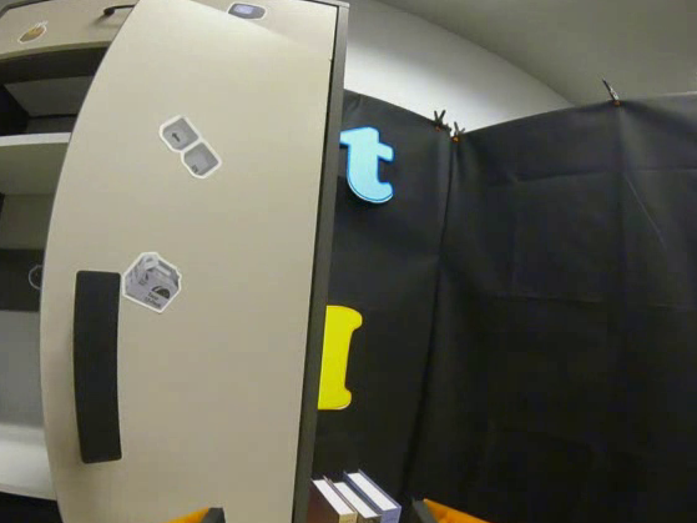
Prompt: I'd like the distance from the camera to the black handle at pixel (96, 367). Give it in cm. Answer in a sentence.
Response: Along the camera's viewing axis, the black handle at pixel (96, 367) is 23.0 centimeters out.

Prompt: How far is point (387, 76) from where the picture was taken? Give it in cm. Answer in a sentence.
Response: In this image, the depth of point (387, 76) is roughly 137.1 centimeters.

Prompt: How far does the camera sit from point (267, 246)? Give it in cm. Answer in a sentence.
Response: From the viewpoint of this photo, point (267, 246) is 36.9 centimeters away.

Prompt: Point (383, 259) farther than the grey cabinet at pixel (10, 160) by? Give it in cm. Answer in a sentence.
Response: Seen from the camera, point (383, 259) lies further off than the grey cabinet at pixel (10, 160) by about 84.0 centimeters.

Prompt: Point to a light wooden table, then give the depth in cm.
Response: I can't tell, because I don't see any light wooden table.

